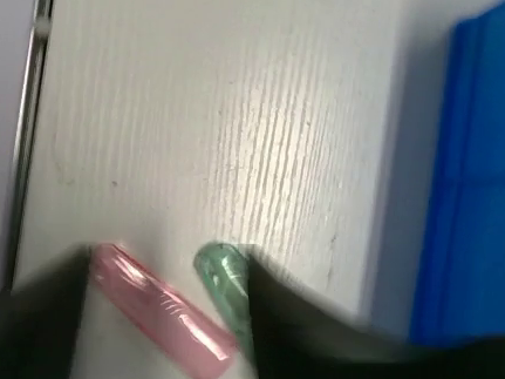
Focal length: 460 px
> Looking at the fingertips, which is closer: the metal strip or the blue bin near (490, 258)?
The metal strip
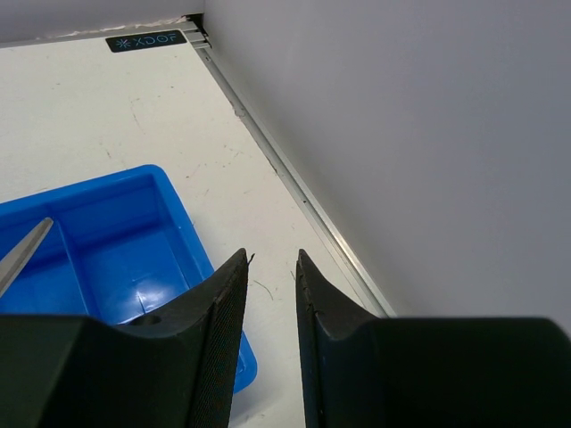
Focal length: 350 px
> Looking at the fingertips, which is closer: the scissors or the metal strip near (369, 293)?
The scissors
